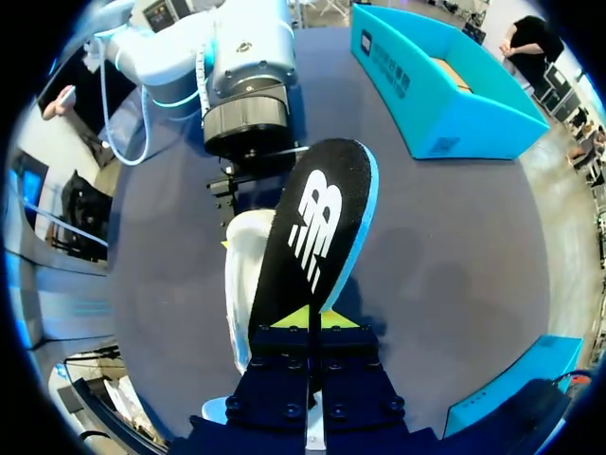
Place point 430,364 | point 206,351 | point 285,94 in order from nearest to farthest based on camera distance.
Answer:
point 285,94, point 430,364, point 206,351

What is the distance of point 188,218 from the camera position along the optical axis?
259mm

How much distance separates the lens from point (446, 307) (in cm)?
21.2

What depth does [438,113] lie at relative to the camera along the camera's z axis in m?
0.166

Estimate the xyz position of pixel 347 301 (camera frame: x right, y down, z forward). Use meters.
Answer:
(0.036, 0.081, 0.224)

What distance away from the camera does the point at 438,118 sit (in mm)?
171

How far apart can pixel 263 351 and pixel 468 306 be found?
28.0 centimetres

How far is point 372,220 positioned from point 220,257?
0.205m

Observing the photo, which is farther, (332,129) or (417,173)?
(332,129)

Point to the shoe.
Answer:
(248,275)

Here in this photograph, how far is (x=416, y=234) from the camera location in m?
0.236

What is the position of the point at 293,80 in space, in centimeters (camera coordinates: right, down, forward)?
(-2.5, -16.6, 17.0)

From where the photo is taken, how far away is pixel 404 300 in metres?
0.219

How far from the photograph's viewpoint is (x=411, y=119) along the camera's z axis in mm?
228

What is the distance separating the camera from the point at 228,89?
14.8 centimetres

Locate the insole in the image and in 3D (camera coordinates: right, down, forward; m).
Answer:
(317, 238), at (0.001, 0.003, 0.098)

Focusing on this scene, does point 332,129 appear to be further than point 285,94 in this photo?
Yes

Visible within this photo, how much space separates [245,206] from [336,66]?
1.163 ft

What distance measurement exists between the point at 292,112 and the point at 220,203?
0.673 ft
